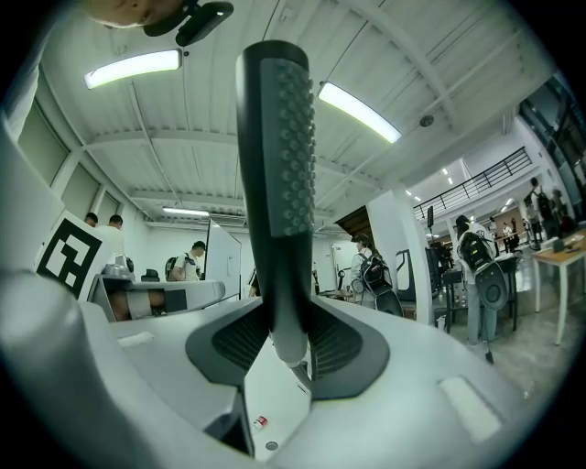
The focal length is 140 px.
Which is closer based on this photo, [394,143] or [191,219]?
[394,143]

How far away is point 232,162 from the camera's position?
6.763ft

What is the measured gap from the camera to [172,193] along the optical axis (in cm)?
252.2

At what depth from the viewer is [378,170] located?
2.343m

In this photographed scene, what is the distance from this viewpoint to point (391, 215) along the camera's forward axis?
9.043ft

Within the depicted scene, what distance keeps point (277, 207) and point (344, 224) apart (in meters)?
4.531

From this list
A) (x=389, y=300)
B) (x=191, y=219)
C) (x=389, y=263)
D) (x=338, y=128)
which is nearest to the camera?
(x=389, y=300)

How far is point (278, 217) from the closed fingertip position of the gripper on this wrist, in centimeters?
6.9

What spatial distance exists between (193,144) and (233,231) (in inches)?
112.62

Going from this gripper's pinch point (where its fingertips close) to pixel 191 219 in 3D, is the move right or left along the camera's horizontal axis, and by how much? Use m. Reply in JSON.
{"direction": "left", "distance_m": 3.029}

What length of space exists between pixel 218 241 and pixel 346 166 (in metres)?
2.367

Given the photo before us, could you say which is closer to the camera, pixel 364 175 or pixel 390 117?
pixel 390 117

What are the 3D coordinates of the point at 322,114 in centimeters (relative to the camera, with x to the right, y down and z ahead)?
(38.2, -140.1, 136.6)

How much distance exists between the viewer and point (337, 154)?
200.3 cm

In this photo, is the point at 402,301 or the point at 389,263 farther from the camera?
the point at 389,263

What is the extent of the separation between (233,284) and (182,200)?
229.2cm

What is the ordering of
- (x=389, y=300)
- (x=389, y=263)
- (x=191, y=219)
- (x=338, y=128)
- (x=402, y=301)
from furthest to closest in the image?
(x=191, y=219) → (x=389, y=263) → (x=402, y=301) → (x=338, y=128) → (x=389, y=300)

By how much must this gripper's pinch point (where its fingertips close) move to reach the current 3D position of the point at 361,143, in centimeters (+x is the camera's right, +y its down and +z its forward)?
(106.5, -135.9, 165.7)

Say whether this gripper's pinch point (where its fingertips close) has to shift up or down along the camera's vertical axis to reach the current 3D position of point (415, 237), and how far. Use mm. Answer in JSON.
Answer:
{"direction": "down", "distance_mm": 82}

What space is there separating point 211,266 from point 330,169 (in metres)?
2.141

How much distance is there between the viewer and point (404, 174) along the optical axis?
2061mm

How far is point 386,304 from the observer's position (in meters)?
1.184

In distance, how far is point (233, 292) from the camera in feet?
5.853

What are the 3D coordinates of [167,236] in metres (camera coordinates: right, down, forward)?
(-3.705, 0.212, 3.316)

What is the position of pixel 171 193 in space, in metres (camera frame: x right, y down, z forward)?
(-2.710, -0.817, 2.512)

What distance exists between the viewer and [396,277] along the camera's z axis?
2527mm

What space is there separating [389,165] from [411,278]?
224.4cm
